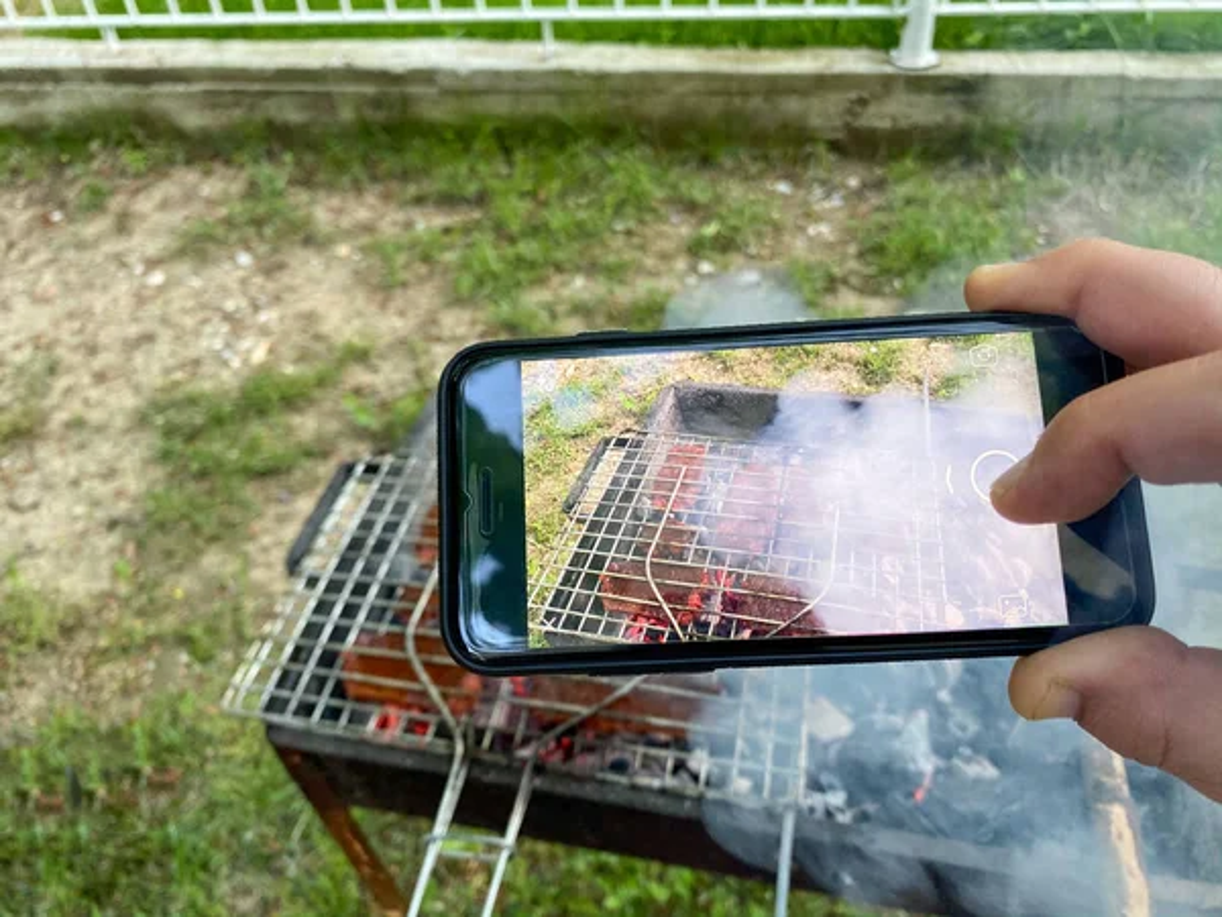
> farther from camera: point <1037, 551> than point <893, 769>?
no
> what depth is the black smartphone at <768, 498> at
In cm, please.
I'd estimate 28.6 centimeters.
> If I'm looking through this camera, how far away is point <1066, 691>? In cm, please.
It's about 26.0 centimeters away.
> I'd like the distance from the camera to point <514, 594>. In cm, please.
Maybe 27.9 centimeters.
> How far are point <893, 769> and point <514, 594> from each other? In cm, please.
That's roughly 14.4 centimeters.
